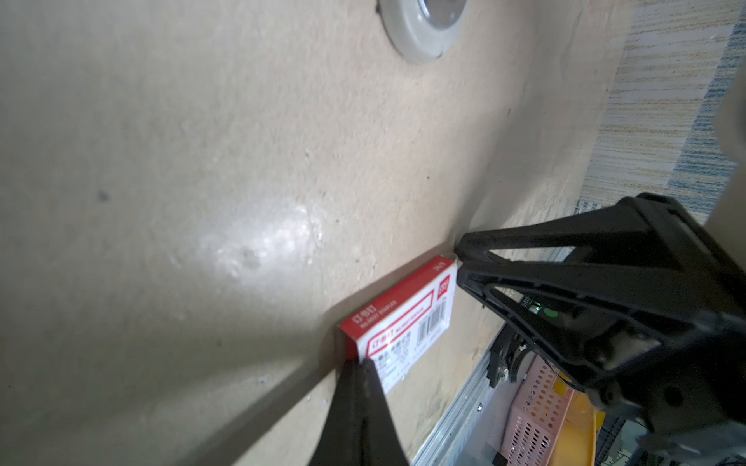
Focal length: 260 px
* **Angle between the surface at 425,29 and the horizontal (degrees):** 10
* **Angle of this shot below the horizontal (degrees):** 39
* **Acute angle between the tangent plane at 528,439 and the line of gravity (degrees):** 4
